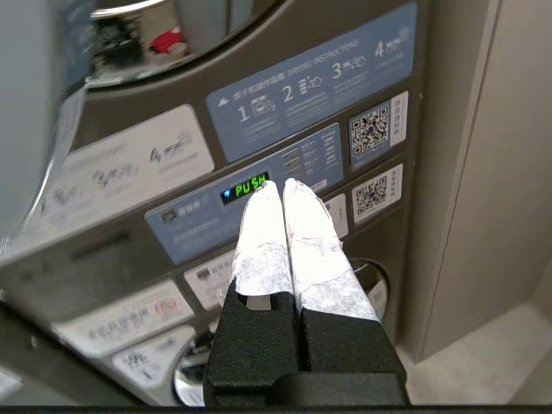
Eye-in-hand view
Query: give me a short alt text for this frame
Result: A gripper with white-wrapped fingertips in front of a laundry machine's control panel.
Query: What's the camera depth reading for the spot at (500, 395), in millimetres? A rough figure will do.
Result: 1348 mm.
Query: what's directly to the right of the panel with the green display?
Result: stickers with QR codes
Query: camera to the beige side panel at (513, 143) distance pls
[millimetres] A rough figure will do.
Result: 742 mm.
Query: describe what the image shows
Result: A tilted wrist-camera view of a dark grey laundry machine with drying instructions, a lit green display reading PUSH, QR code stickers and a round door at the top, with a black gripper with white-covered tips reaching in from the bottom.
